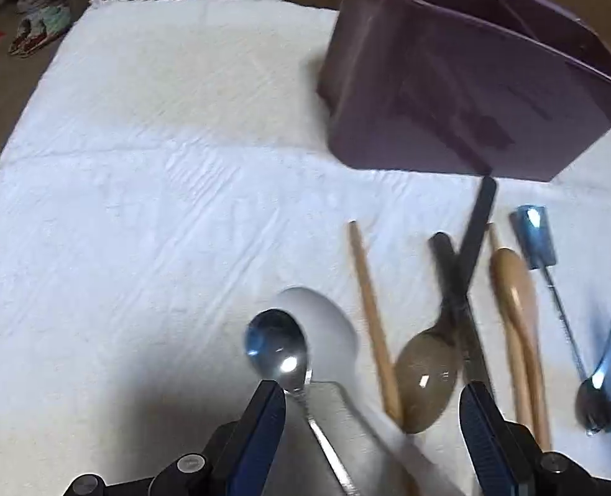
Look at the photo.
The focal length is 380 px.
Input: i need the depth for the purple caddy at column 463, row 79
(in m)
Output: 0.152 metres.
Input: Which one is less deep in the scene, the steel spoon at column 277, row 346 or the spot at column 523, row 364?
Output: The steel spoon at column 277, row 346.
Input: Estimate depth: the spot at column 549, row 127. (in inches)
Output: 7.2 inches.
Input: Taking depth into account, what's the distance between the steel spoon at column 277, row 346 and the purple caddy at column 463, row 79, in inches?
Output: 5.6 inches.
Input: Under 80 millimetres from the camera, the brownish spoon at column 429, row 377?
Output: No.
